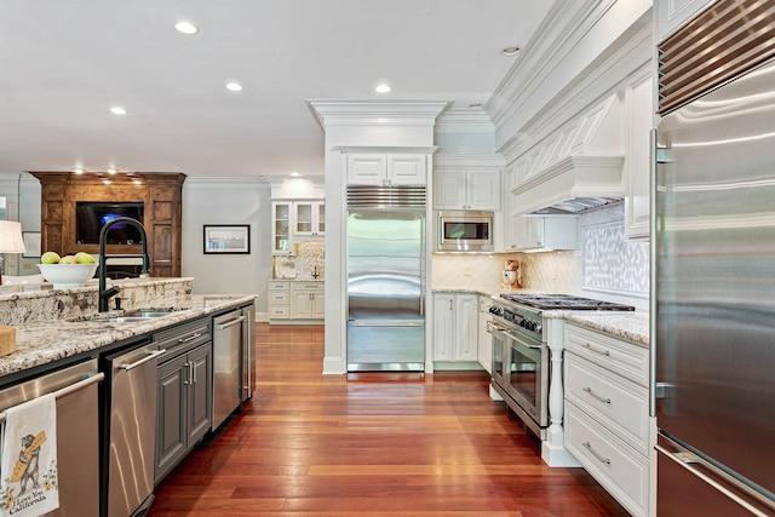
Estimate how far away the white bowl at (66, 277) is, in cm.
259.8
